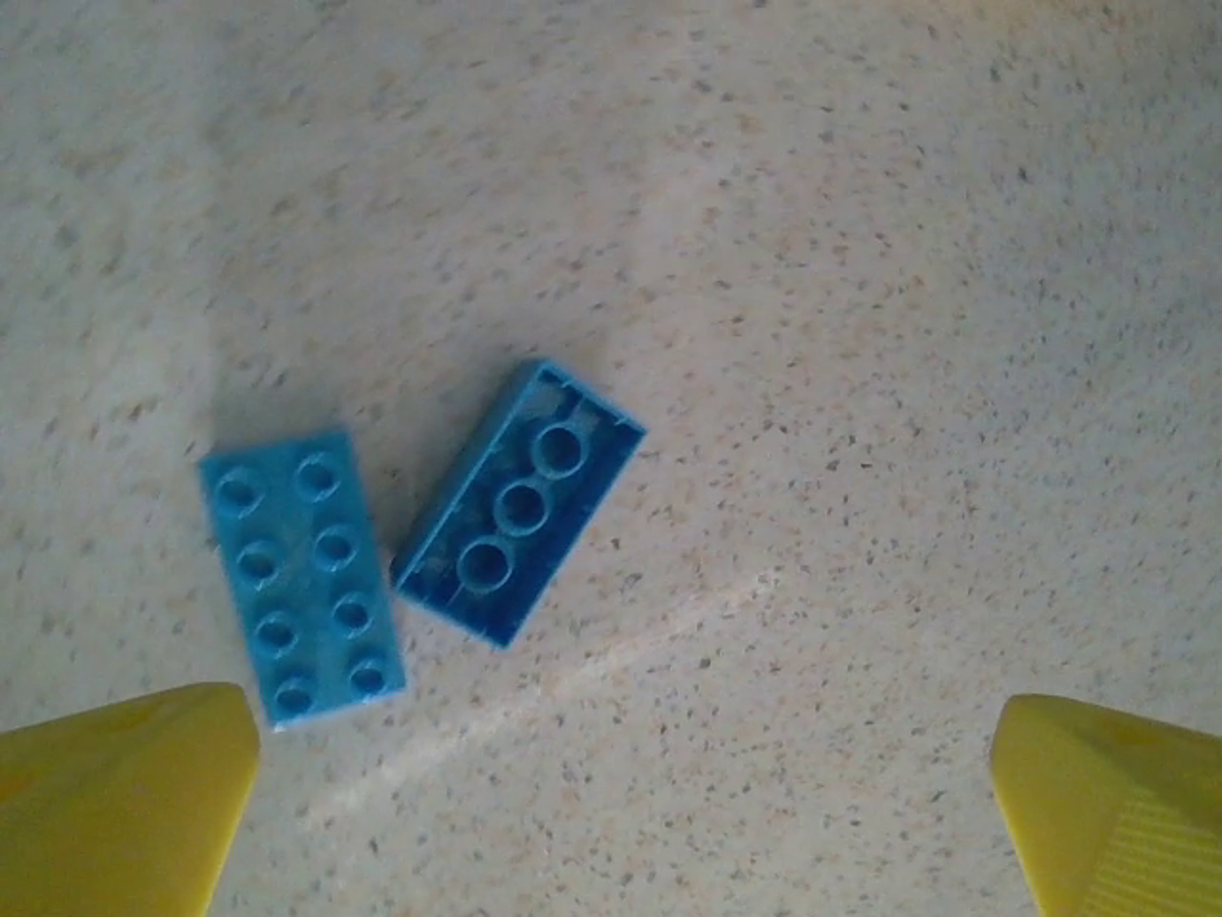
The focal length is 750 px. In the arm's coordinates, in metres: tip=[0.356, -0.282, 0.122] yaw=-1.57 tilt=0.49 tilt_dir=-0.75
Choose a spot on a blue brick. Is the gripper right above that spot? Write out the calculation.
Blue brick: pixel (554, 444)
Going straight down, the gripper lands at: (497, 559)
Error right in the picture ≈ 0.015 m
Error up in the picture ≈ 0.027 m
Picture right, in the arm's axes = (cos(yaw), sin(yaw)) = (cos(-1.57), sin(-1.57)) = (0.001, -1.000)
Picture up, in the arm's axes = (-sin(yaw), cos(yaw)) = (1.000, 0.001)
Move = error right * picture right + error up * picture up = 0.015 * (0.001, -1.000) + 0.027 * (1.000, 0.001) = (0.027, -0.015) m
Goal = tip + move = (0.356, -0.282) + (0.027, -0.015) = (0.383, -0.297) m
Length of the move = sqrt(0.027^2 + (-0.015)^2) = 0.031 m
Lined up (within 0.02 m)? 0.031 >= 0.02, so no
